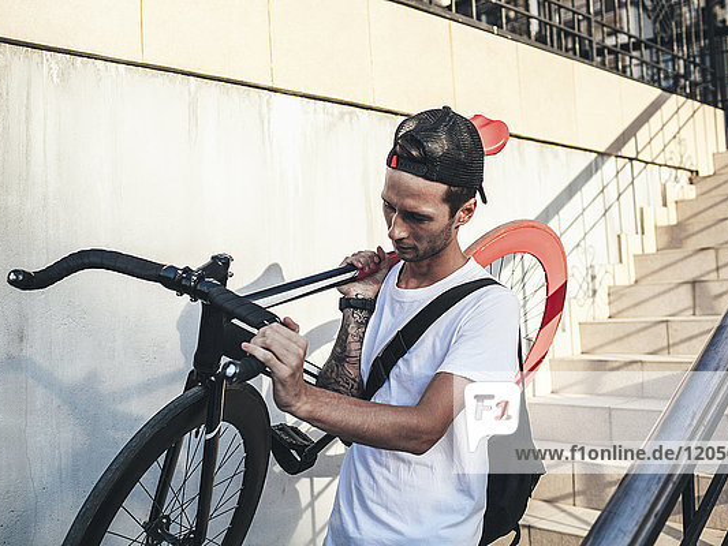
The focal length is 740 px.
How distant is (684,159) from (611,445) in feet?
12.1

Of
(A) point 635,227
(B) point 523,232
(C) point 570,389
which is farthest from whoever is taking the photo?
(A) point 635,227

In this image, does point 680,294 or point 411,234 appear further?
point 680,294

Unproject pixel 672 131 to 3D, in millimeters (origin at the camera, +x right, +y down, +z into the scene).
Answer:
(2773, -1270, 6641)

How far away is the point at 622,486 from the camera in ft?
4.61

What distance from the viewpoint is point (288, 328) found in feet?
4.69

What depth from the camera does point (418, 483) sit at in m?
1.66

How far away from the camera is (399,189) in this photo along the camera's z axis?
165 cm

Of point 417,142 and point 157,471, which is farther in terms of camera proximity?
point 157,471

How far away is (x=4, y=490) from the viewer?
2661 mm

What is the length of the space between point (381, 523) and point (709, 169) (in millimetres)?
6573

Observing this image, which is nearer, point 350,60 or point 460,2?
point 350,60

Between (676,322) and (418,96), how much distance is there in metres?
2.29

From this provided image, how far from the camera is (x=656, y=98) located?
651 cm

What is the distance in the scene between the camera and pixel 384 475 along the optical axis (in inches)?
67.0

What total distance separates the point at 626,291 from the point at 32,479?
438 cm

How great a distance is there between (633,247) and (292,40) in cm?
361

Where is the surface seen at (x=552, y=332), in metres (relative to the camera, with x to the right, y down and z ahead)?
(1.06, 0.33, 4.15)

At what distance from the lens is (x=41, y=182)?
2.78 m

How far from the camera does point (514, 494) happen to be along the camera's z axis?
1.86m

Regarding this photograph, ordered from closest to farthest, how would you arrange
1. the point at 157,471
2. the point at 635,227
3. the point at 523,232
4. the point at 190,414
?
the point at 190,414 → the point at 157,471 → the point at 523,232 → the point at 635,227

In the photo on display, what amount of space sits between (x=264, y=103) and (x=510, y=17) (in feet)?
15.9

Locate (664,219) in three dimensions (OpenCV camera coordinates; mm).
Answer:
(2597, -466, 6389)
